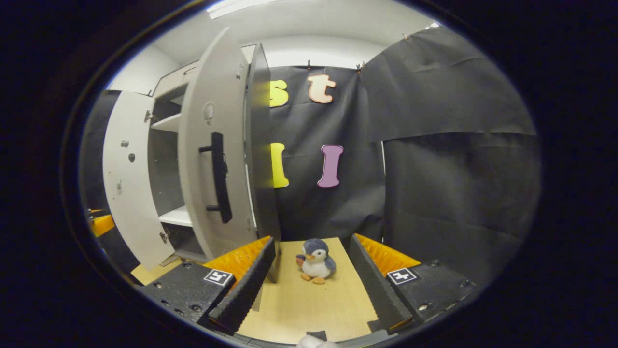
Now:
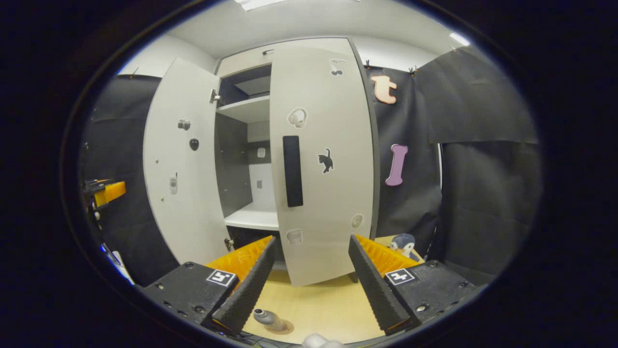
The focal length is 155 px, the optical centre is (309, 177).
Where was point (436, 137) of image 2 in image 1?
[375, 134]
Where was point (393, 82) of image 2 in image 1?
[332, 80]
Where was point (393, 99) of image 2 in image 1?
[329, 98]
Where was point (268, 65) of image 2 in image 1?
[186, 83]
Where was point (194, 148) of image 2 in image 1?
[132, 160]
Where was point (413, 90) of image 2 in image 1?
[356, 87]
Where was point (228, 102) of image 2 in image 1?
[161, 118]
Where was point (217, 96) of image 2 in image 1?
[150, 115]
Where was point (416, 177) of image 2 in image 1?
[356, 177]
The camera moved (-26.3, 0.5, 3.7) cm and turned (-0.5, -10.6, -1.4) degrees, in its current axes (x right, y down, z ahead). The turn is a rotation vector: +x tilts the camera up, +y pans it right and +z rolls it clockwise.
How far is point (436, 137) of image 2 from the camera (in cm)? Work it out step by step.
Match in image 1: (375, 134)
Lens distortion: too large to triangulate
Depth ≈ 74.6 cm
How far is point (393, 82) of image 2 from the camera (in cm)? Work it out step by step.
Match in image 1: (332, 80)
Lens distortion: too large to triangulate
Depth ≈ 80.2 cm
